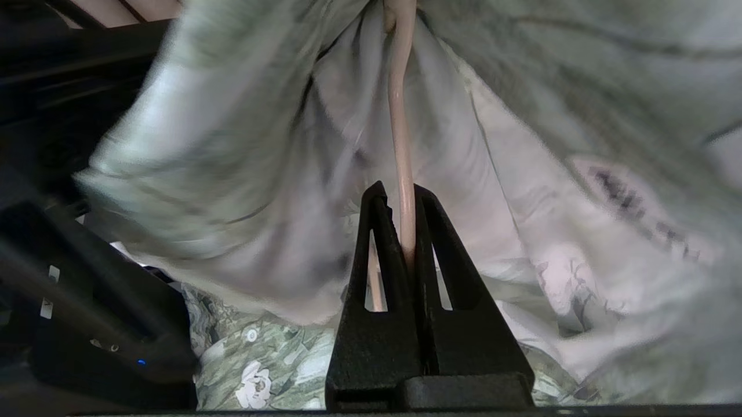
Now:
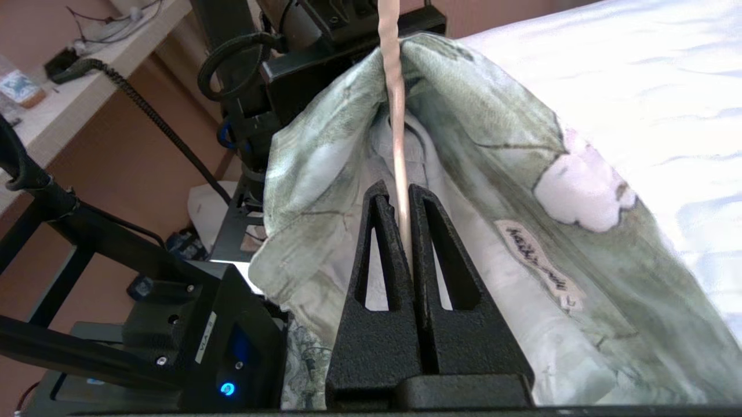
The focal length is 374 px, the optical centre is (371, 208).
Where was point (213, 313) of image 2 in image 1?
[53, 267]
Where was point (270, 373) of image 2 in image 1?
[173, 330]
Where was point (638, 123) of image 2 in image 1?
out of view
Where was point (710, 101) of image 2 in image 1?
out of view
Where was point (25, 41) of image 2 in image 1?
out of view
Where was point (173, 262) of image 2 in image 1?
out of view
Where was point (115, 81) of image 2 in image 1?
out of view
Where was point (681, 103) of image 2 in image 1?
out of view
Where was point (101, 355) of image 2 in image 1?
out of view
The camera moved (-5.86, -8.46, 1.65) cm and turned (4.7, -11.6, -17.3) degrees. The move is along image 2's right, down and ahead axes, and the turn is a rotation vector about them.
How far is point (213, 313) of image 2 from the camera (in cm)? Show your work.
Same point in image 1: (53, 267)
Lens distortion: small
Without the rotation = (53, 267) rotated by (-4.7, 11.6, 17.3) degrees = (157, 213)
Shift in y = 213 - 313 = -100 px
Pixels from centre = 213 - 208 = 5 px
Depth = (focal length · move down - pixels from centre · move ahead) / shift = (374 · (-8.46) - 5 · 1.65) / (-100) = (-3164.04 - 8.25) / (-100) = -3172.29 / (-100) = 31.7 cm
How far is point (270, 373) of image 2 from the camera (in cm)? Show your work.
Same point in image 1: (173, 330)
Lens distortion: small
Without the rotation = (173, 330) rotated by (-4.7, 11.6, 17.3) degrees = (229, 302)
Shift in y = 302 - 373 = -71 px
Pixels from centre = 302 - 208 = 94 px
Depth = (focal length · move down - pixels from centre · move ahead) / shift = (374 · (-8.46) - 94 · 1.65) / (-71) = (-3164.04 - 155.1) / (-71) = -3319.14 / (-71) = 46.7 cm
